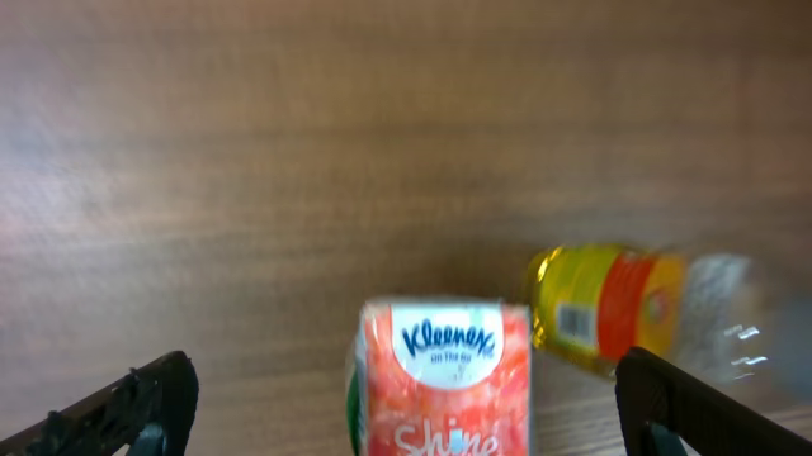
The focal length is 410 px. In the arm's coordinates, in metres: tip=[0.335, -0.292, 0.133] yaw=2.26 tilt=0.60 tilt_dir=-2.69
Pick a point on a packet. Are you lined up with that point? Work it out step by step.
Packet: at (444, 355)
Spot straight below the gripper: (387, 352)
Gap right in the picture ≈ 0.017 m
Gap up in the picture ≈ -0.001 m
Picture right, in the arm's axes = (cos(yaw), sin(yaw)) = (cos(2.26), sin(2.26)) = (-0.636, 0.772)
Picture up, in the arm's axes = (-sin(yaw), cos(yaw)) = (-0.772, -0.636)
Move = gap right × picture right + gap up × picture up = 0.017 × (-0.636, 0.772) + (-0.001) × (-0.772, -0.636) = (-0.010, 0.014) m
Goal = tip + move = (0.335, -0.292) + (-0.010, 0.014) = (0.325, -0.278) m
Distance to move = √((-0.010)² + 0.014²) = 0.017 m
Lined up (within 0.02 m)? 0.017 < 0.02, so yes
